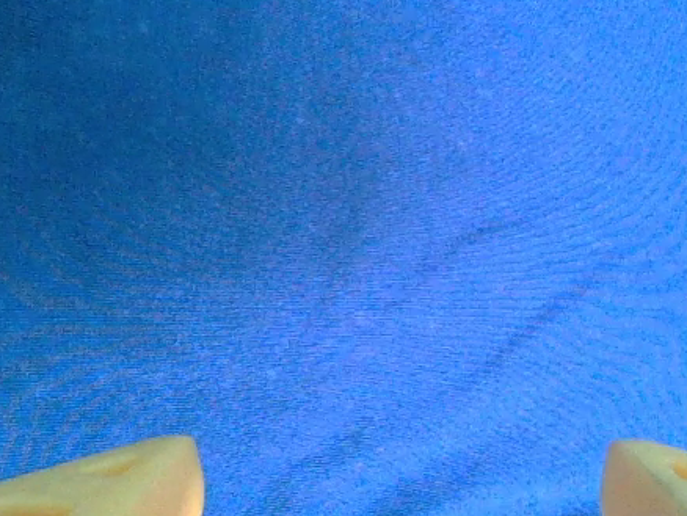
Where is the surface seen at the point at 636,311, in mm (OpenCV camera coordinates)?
(107, 19, 214)

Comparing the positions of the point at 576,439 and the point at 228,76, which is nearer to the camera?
the point at 228,76

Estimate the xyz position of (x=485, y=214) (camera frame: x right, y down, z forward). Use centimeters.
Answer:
(4.4, -1.3, 18.4)

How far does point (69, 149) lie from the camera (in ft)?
0.444

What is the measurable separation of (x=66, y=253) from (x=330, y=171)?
6.5 cm

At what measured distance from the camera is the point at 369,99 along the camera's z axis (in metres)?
0.165

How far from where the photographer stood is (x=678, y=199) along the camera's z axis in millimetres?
222

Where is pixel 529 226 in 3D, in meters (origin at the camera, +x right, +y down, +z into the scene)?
(0.060, -0.010, 0.191)

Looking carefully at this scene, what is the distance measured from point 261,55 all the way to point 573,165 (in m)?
0.109

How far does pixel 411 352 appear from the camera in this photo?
17.5 centimetres

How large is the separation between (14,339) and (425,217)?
10.5 centimetres

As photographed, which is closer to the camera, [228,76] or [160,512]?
[160,512]

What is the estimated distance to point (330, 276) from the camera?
0.535 feet

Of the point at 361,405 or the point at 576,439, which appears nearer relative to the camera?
the point at 361,405

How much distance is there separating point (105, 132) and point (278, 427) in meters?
0.082

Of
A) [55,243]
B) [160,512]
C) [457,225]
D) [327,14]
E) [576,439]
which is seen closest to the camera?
[160,512]

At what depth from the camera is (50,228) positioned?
0.135 meters

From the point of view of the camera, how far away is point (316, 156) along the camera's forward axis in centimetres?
16.0

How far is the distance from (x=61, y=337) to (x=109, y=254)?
2.0 cm

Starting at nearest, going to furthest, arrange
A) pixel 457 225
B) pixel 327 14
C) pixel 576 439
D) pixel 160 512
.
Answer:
pixel 160 512 → pixel 327 14 → pixel 457 225 → pixel 576 439

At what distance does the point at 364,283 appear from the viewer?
0.167 meters

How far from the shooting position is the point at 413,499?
0.177m

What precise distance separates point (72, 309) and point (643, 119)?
0.635 feet
